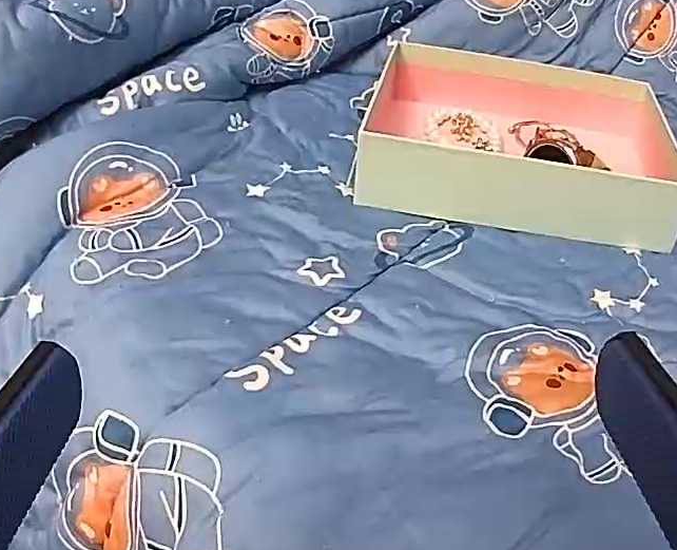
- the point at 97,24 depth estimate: 36 centimetres
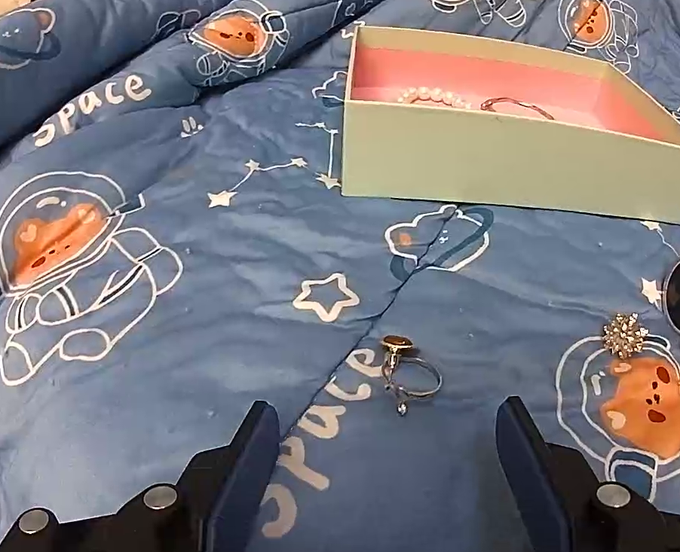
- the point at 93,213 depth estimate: 18 centimetres
